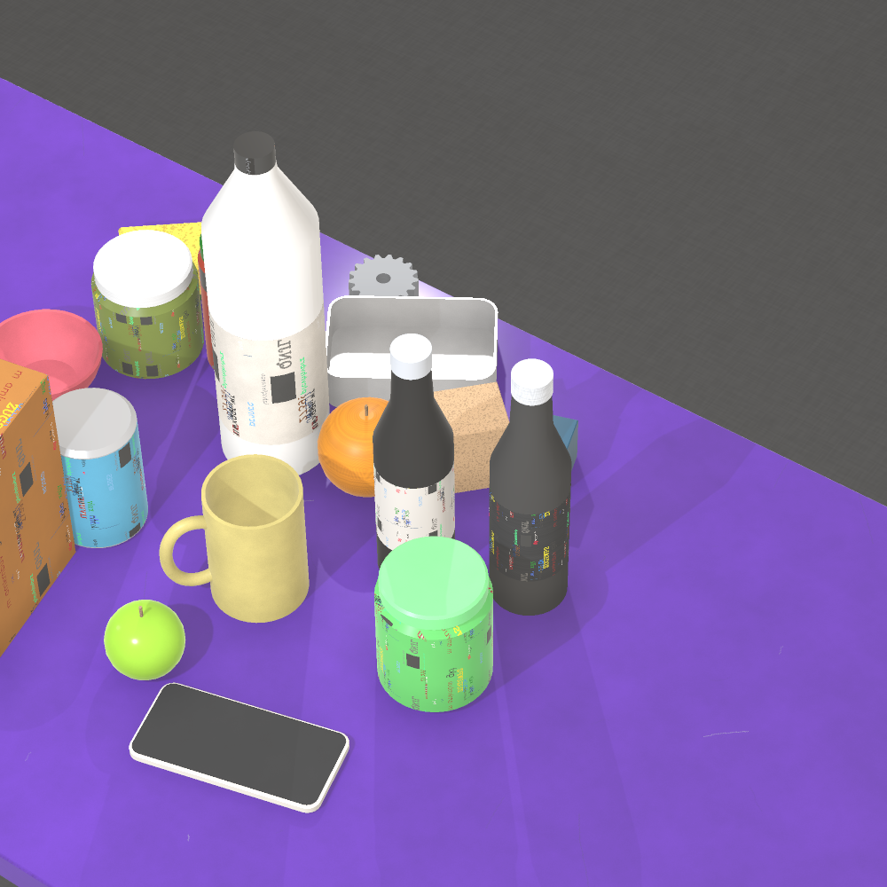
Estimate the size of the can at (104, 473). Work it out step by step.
Real span ≈ 12.5 cm
Endpoints: (91, 388), (115, 545)
Apparent span = sqrt((115 - 91)^2 + (545 - 388)^2) = 159 px
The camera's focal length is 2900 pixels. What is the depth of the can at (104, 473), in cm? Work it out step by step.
Distance from the camera = focal length * real span / apparent span = 2900 * 12.5 / 159 = 228.0 cm
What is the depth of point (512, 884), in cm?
203.2
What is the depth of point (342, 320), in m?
2.40
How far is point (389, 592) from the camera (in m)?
2.07
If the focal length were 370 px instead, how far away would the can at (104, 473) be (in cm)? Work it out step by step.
Distance from the camera = focal length * real span / apparent span = 370 * 12.5 / 159 = 29.1 cm
